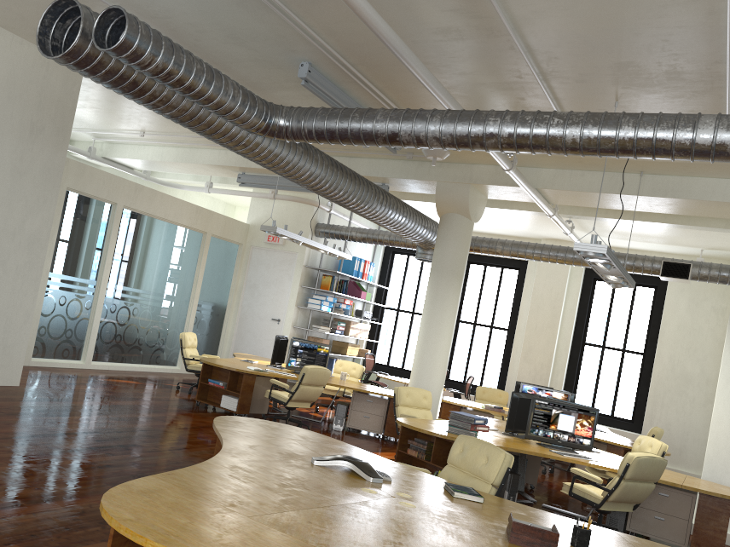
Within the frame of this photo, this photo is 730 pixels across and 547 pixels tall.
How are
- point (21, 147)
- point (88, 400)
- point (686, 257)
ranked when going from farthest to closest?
1. point (686, 257)
2. point (88, 400)
3. point (21, 147)

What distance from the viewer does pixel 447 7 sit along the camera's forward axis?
6.57 meters

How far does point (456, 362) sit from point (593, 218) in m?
11.8

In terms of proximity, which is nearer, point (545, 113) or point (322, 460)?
point (322, 460)

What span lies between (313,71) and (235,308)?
9.43 m

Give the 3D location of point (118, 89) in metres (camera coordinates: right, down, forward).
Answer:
(-2.11, -1.61, 6.29)

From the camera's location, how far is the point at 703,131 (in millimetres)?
6081

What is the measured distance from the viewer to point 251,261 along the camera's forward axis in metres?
17.1

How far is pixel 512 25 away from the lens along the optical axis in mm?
6790

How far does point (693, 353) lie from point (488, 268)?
8.87 m

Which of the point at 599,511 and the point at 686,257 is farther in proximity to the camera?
the point at 686,257

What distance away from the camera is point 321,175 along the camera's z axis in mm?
9672

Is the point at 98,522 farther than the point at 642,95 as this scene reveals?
No

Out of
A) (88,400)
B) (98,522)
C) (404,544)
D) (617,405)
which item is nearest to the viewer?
(404,544)

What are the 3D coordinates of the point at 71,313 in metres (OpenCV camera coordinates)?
(-5.02, 0.71, 12.40)

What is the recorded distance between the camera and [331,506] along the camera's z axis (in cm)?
406

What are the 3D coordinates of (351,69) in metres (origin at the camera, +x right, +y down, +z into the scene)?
(-0.15, -2.19, 8.25)

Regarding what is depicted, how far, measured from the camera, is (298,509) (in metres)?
3.82

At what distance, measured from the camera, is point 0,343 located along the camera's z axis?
9.12 metres

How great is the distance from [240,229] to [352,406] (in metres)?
5.89

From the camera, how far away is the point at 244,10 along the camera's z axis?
7.11m

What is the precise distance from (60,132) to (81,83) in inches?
30.6

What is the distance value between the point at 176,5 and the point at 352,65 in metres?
2.04
